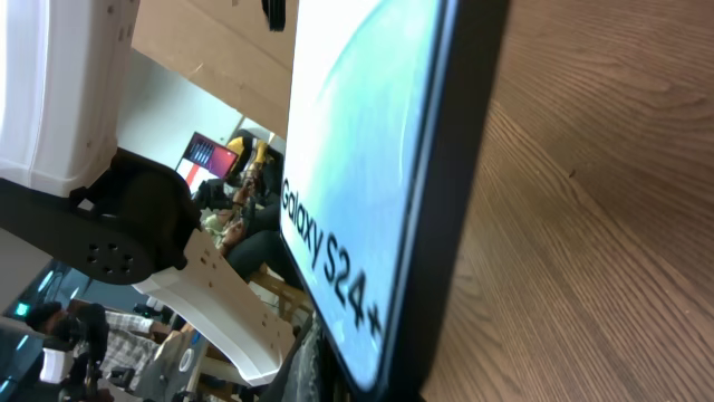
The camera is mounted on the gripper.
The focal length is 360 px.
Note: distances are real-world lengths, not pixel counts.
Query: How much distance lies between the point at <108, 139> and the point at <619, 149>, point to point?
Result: ~18 in
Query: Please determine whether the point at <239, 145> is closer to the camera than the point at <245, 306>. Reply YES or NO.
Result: NO
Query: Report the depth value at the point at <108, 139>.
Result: ~10 in
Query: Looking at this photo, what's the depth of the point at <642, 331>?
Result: ~11 in
